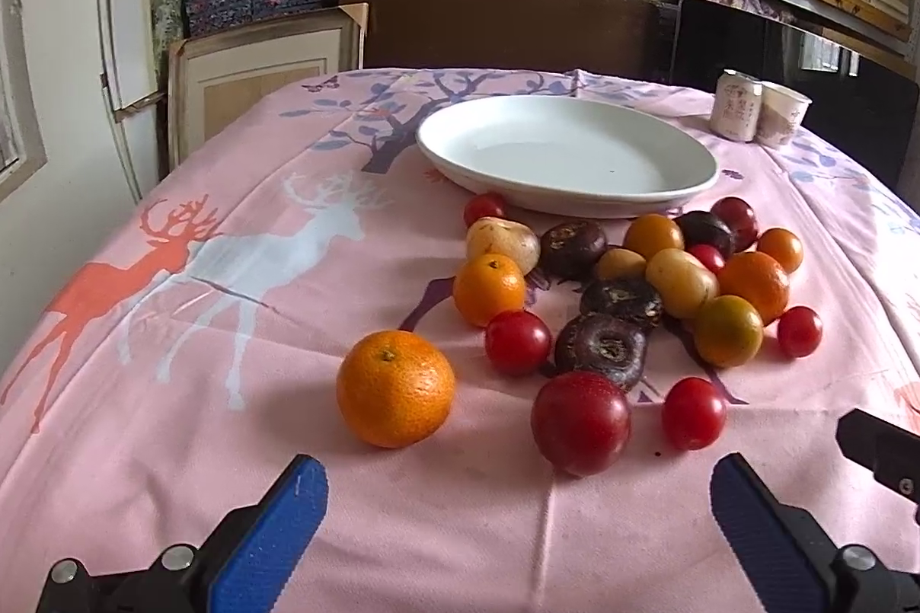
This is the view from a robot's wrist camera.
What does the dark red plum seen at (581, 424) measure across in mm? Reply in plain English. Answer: Around 36 millimetres across.
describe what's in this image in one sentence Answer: A gripper's two blue-padded fingers face a pile of mixed fruit and vegetables on a pink patterned tablecloth, with an empty white oval plate behind the pile and a can and a cup at the back.
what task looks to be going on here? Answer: probably picking up produce, maybe to plate it
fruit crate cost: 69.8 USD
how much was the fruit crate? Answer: 69.8 USD
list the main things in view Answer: oranges, small red tomatoes, dark red plums, dark brown flattish round items, pale potato-like items, white plate, can, cup, tablecloth, gripper fingers
